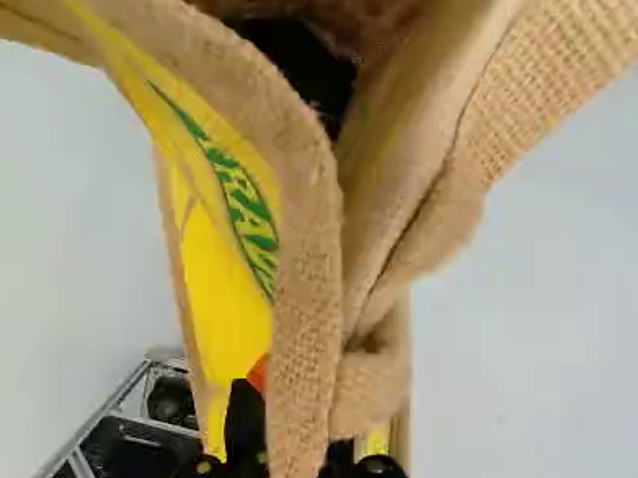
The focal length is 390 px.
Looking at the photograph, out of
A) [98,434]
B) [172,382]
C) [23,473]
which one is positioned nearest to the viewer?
[98,434]

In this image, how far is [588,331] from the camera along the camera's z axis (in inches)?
36.89

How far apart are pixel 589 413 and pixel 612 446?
125 millimetres

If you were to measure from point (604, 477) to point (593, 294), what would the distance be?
1.689 ft

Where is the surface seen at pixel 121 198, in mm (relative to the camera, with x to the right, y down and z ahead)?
(-428, -86, 836)

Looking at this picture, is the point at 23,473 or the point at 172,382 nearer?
the point at 172,382

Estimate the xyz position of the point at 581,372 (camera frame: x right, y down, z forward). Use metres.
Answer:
(0.632, 0.326, 0.949)

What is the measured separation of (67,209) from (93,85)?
0.856 feet

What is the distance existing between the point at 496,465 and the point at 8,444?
4.159 feet

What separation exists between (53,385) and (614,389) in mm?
1379

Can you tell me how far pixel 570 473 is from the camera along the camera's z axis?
0.98m

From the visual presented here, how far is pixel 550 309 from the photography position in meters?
0.93

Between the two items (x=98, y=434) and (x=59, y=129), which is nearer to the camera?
(x=98, y=434)

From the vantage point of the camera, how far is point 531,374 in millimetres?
941

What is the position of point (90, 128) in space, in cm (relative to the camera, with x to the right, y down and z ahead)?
(-47.5, -22.7, 81.7)

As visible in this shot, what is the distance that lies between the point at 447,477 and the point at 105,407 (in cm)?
86.3

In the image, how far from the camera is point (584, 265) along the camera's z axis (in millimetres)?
917

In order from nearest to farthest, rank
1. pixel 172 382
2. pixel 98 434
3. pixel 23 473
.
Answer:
1. pixel 98 434
2. pixel 172 382
3. pixel 23 473

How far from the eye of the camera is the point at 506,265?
0.91 meters

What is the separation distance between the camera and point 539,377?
943mm

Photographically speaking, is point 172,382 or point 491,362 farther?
point 491,362

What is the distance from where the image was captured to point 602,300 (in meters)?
0.93

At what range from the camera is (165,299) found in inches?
34.09
